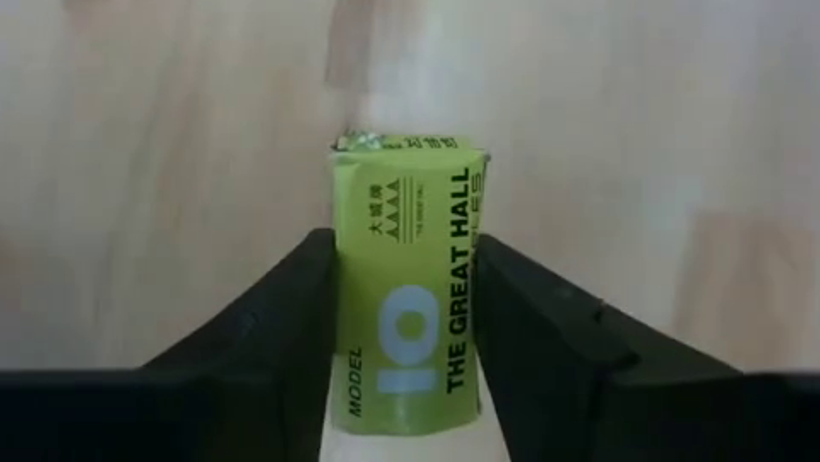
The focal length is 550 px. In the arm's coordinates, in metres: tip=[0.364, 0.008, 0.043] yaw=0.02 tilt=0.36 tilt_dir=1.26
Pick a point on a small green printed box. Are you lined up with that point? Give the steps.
Small green printed box: pixel (403, 300)
Where the gripper would land: (403, 258)
Gap right in the image ≈ -0.003 m
Gap up in the image ≈ -0.005 m
Image right, in the arm's axes = (cos(yaw), sin(yaw)) = (cos(0.02), sin(0.02)) = (1.000, 0.020)
Image up, in the arm's axes = (-sin(yaw), cos(yaw)) = (-0.020, 1.000)
Move = gap right × image right + gap up × image up = -0.003 × (1.000, 0.020) + (-0.005) × (-0.020, 1.000) = (-0.003, -0.005) m
Target = tip + move = (0.364, 0.008) + (-0.003, -0.005) = (0.361, 0.003) m
Distance to move = √((-0.003)² + (-0.005)²) = 0.006 m
Lined up (within 0.02 m)? 0.006 < 0.02, so yes
